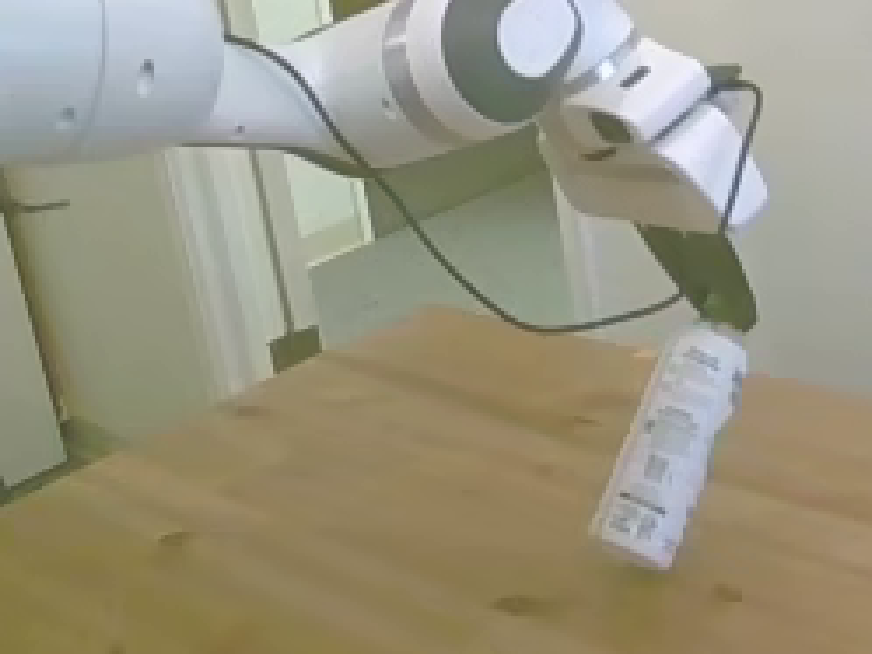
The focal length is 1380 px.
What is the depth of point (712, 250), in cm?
90.7
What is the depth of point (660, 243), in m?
0.95
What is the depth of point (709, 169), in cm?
82.1
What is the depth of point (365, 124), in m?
0.79
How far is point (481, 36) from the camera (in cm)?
74.6
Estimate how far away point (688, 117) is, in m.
0.83
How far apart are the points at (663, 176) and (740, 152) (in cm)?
5.4
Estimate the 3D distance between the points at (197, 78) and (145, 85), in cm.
2.8
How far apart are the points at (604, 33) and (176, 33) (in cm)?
31.3
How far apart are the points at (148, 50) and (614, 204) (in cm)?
41.9
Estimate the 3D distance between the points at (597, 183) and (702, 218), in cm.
11.8
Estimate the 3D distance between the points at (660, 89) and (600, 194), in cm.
15.0
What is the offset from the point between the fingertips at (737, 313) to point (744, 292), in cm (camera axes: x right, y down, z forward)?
0.3, -1.7, -2.5
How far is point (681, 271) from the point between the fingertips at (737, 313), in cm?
4.9
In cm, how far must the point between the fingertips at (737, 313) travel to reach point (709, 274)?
5.4
